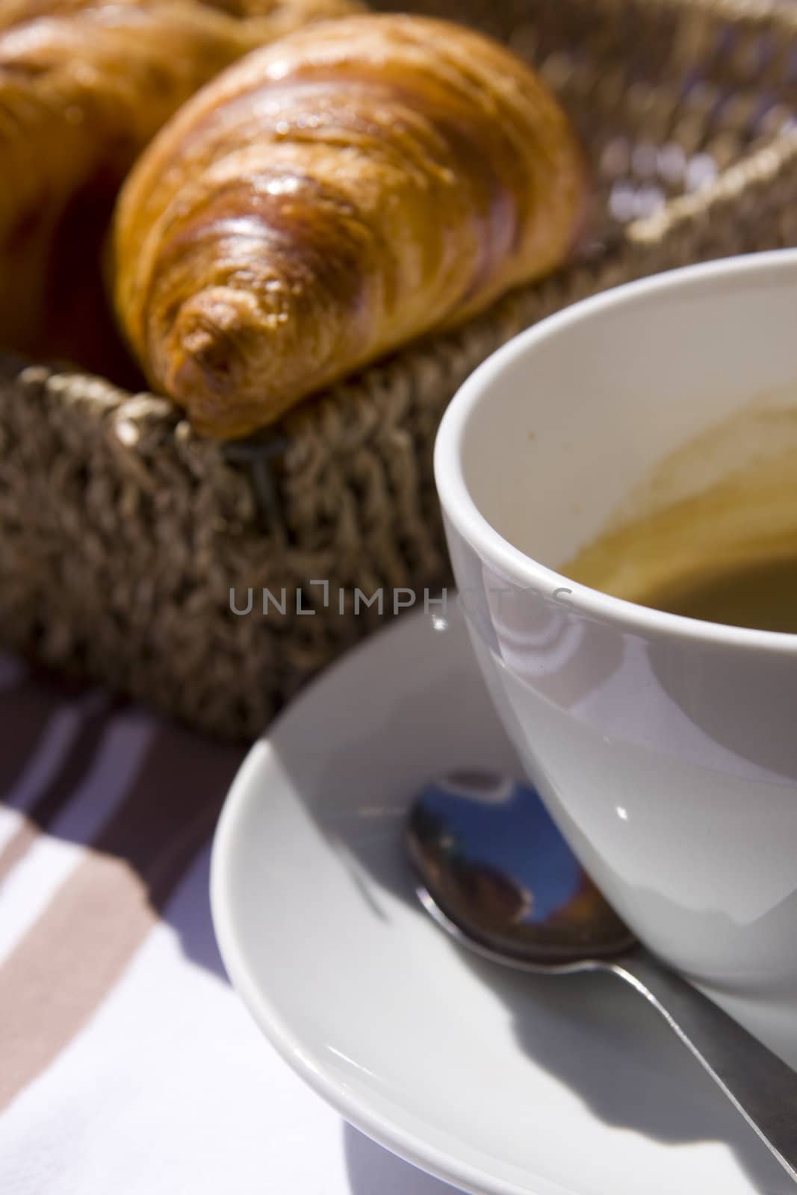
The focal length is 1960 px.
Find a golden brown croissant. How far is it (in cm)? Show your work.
Location: (336, 209)
Endpoints: (128, 331), (547, 91)
Size in pixels = sqrt((547 - 128)^2 + (331 - 91)^2) = 483 px
Physical size: about 10.5 cm
Distance = focal length * physical size / size in pixels = 1960 * 10.5 / 483 = 42.6 cm
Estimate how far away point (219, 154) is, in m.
0.433
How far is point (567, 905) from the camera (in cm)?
37.6
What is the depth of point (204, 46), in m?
0.507
